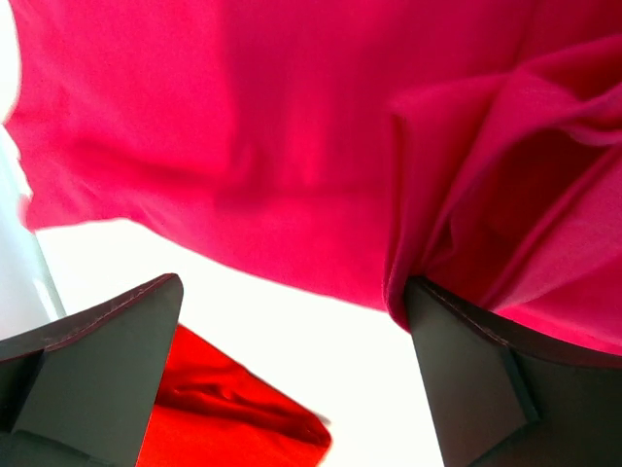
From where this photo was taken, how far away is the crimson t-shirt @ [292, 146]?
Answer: 165mm from the camera.
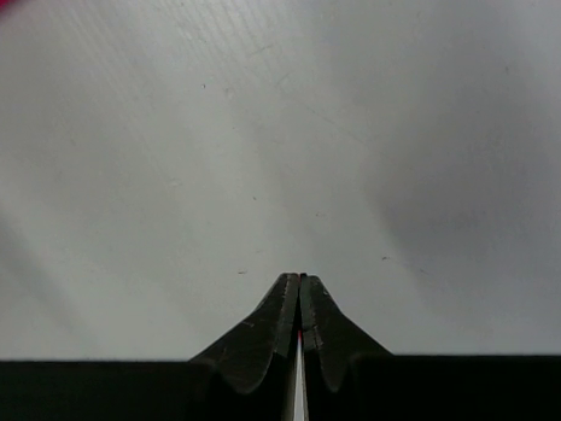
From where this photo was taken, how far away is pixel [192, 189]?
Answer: 213mm from the camera.
